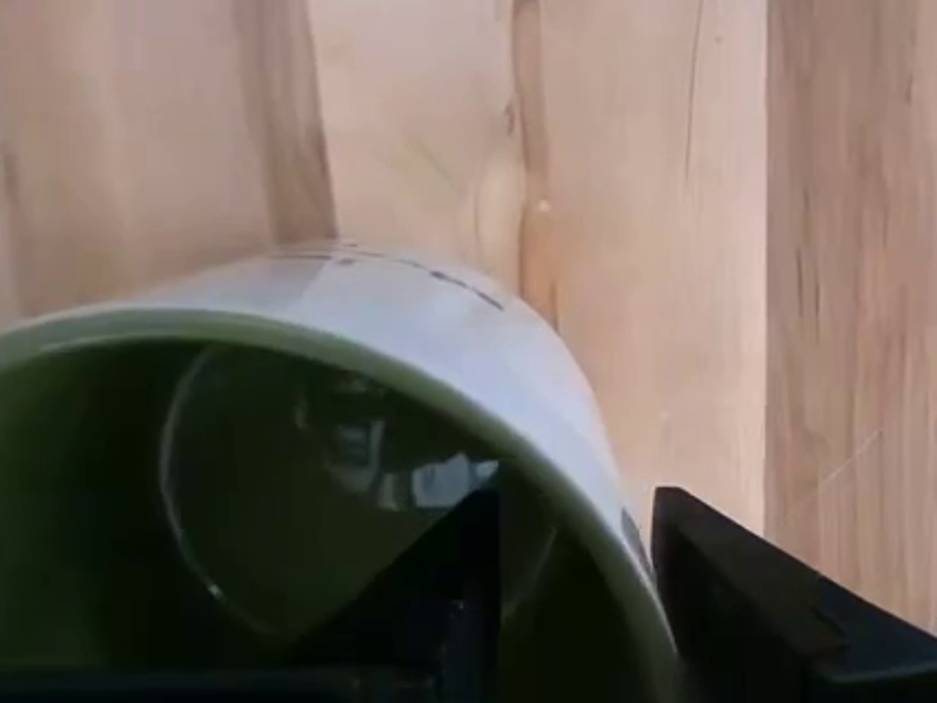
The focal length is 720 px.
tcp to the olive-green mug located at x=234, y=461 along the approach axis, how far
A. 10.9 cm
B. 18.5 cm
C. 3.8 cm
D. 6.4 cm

C

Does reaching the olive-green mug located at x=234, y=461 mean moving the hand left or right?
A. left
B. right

A

